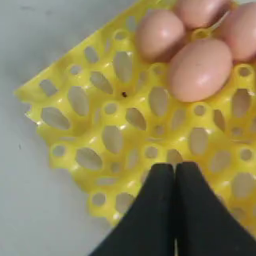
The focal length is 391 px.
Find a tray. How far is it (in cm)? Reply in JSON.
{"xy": [99, 138], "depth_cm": 29.0}
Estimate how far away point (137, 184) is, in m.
0.27
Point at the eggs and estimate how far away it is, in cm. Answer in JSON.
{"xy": [200, 69], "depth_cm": 27.8}
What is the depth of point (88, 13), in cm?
39.7
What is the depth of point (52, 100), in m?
0.30
